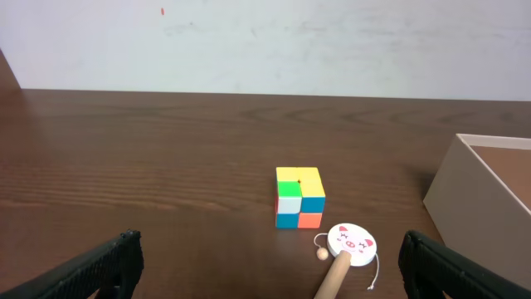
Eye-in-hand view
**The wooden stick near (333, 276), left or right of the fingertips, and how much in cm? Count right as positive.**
+6.1

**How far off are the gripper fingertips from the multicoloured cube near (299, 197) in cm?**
18.7

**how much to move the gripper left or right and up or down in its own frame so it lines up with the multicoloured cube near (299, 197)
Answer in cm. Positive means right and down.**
(+3.2, +9.5)

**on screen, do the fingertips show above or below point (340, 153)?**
Below

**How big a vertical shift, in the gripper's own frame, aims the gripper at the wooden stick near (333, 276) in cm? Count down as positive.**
+14.1

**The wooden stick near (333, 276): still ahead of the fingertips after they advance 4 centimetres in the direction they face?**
Yes

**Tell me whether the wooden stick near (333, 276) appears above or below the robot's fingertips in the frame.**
Below

